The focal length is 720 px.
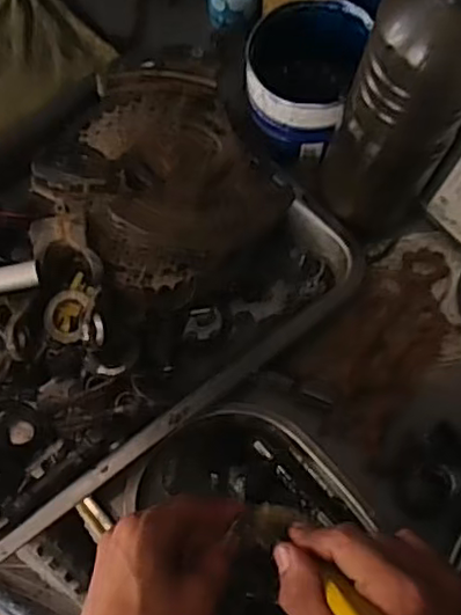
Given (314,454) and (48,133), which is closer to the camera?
(314,454)

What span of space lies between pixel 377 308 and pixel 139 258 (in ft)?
0.65

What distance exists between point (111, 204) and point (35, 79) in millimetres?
216

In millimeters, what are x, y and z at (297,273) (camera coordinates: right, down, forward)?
(52, -25, 602)

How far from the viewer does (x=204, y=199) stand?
1.875 feet

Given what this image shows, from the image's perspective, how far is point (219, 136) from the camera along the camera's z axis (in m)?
0.61

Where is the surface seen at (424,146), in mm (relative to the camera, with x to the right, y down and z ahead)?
(124, -102, 508)

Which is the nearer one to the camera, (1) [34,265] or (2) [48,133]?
(1) [34,265]

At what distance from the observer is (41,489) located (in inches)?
19.19

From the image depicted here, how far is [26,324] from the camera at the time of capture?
21.28 inches

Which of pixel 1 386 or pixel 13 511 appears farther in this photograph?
pixel 1 386

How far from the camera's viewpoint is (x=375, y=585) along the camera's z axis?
1.179ft

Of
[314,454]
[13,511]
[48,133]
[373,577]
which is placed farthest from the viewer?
[48,133]

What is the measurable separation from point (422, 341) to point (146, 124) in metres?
0.28

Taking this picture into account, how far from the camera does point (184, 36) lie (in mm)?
721

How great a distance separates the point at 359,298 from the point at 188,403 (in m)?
0.19

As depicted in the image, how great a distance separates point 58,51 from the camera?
0.69 metres

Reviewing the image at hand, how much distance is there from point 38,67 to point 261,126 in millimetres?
224

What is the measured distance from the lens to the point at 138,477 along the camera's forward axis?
0.52 m

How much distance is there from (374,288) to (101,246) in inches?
8.95

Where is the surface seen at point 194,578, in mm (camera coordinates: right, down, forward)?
(-20, 155, 396)

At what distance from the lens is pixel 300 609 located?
37.2 cm

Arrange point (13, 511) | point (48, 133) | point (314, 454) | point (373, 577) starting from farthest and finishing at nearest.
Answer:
point (48, 133)
point (314, 454)
point (13, 511)
point (373, 577)
